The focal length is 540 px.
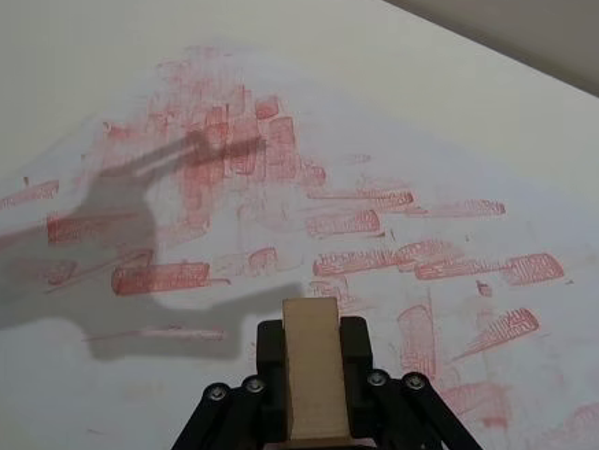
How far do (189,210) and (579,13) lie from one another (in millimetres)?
207

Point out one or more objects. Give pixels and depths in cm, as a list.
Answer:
- stamp (314,371): 15.5 cm

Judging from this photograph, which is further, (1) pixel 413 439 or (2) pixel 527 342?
(2) pixel 527 342

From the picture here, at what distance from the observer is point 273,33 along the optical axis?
29.1cm

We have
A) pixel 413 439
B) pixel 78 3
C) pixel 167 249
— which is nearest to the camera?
pixel 413 439

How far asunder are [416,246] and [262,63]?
0.134 m

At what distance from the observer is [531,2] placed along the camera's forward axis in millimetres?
266

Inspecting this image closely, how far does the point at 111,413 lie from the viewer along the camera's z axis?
0.654 feet

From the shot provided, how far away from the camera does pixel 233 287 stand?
0.216m

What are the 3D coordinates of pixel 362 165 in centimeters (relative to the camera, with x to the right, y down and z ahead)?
(2.7, -2.6, 23.4)

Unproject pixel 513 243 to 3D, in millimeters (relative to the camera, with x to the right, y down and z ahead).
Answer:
(80, 7, 202)

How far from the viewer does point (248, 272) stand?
218mm

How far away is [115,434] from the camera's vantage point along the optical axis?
194 millimetres

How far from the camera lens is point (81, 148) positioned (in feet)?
0.928

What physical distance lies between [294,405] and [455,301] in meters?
0.076

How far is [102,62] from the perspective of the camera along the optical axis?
12.46 inches

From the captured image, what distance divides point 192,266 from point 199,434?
0.331ft

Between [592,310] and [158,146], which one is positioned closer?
[592,310]
